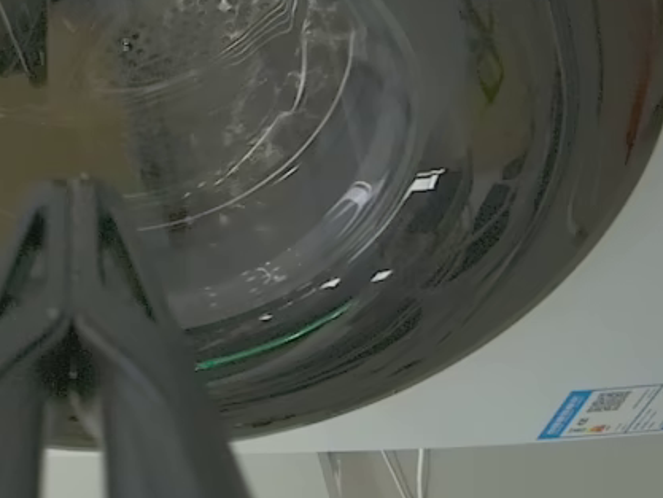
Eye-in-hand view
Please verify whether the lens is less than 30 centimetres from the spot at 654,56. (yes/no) no
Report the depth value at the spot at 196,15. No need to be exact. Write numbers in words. forty centimetres
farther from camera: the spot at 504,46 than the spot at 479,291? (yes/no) no
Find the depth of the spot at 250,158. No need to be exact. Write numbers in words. forty-nine centimetres
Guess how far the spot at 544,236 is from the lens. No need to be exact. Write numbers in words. forty-seven centimetres
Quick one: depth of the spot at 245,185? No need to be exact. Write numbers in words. fifty centimetres
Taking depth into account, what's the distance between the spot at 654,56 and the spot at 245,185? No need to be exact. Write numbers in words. twenty-two centimetres
